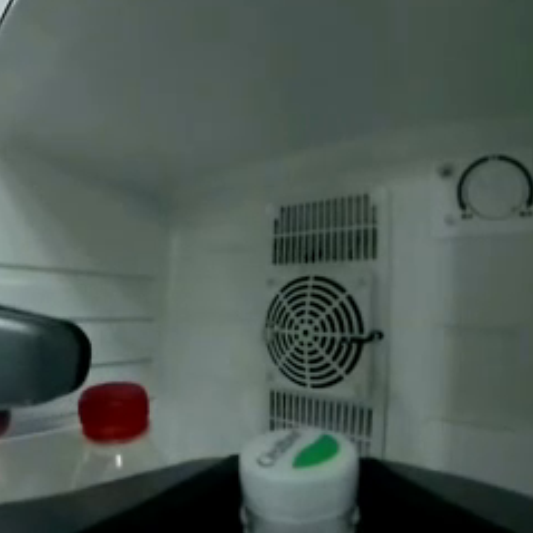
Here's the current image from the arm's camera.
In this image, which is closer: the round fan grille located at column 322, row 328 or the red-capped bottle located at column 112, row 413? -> red-capped bottle
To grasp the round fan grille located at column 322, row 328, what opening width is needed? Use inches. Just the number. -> 3.2
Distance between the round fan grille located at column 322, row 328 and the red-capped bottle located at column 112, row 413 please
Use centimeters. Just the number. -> 14.0
